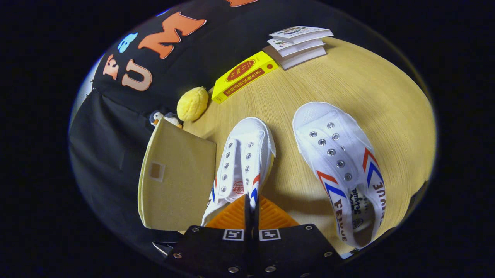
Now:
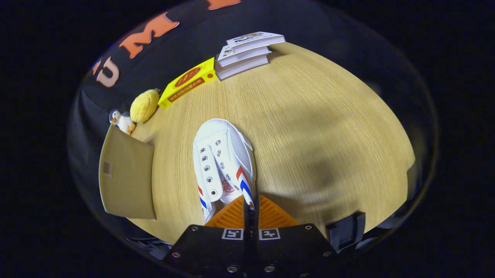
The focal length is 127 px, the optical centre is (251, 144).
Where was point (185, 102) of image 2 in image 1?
[245, 95]
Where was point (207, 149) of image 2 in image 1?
[318, 133]
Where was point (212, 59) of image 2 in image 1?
[261, 52]
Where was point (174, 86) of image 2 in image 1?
[228, 80]
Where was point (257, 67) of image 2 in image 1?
[318, 57]
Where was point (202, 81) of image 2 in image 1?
[262, 72]
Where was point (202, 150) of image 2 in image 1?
[312, 135]
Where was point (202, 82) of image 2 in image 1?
[262, 72]
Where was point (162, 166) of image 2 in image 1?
hidden
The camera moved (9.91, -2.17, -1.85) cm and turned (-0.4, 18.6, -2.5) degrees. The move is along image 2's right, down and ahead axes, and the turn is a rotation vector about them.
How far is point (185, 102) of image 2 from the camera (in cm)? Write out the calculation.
Match in image 1: (245, 95)
Lens distortion: too large to triangulate
Estimated depth ≈ 34.7 cm
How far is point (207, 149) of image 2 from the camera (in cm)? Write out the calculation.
Match in image 1: (318, 133)
Lens distortion: too large to triangulate
Estimated depth ≈ 17.8 cm
